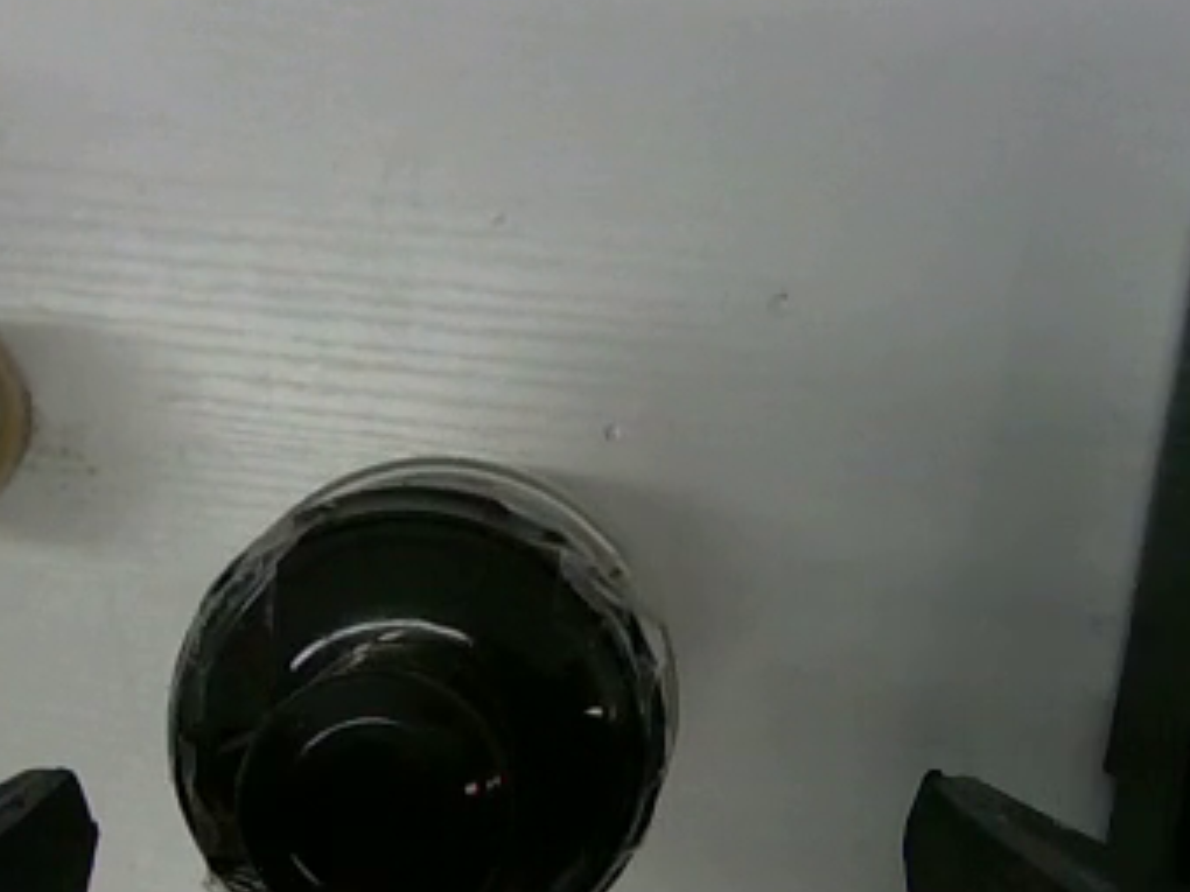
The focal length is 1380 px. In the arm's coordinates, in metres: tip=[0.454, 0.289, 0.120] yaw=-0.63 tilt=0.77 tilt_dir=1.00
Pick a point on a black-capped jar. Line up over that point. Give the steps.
Black-capped jar: at (421, 715)
Spot straight below the gripper: (488, 803)
Offset right in the picture ≈ -0.004 m
Offset up in the picture ≈ 0.014 m
Picture right, in the arm's axes = (cos(yaw), sin(yaw)) = (cos(-0.63), sin(-0.63)) = (0.808, -0.589)
Picture up, in the arm's axes = (-sin(yaw), cos(yaw)) = (0.589, 0.808)
Move = offset right × picture right + offset up × picture up = -0.004 × (0.808, -0.589) + 0.014 × (0.589, 0.808) = (0.005, 0.014) m
Target = tip + move = (0.454, 0.289) + (0.005, 0.014) = (0.459, 0.303) m
Distance to move = √(0.005² + 0.014²) = 0.015 m
Lined up before moving (within 0.02 m)? 0.015 < 0.02, so yes
